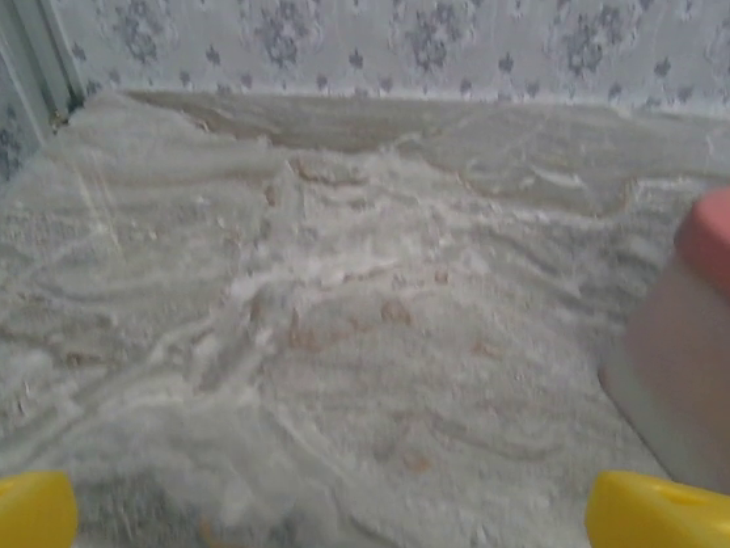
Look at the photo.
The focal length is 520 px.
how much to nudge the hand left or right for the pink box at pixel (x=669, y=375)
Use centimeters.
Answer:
About 12cm right, I think.
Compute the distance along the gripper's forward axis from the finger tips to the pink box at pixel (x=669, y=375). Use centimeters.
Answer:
Something like 8cm.
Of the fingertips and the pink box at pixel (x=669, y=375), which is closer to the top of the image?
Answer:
The pink box at pixel (x=669, y=375) is closer to the top edge than the fingertips.
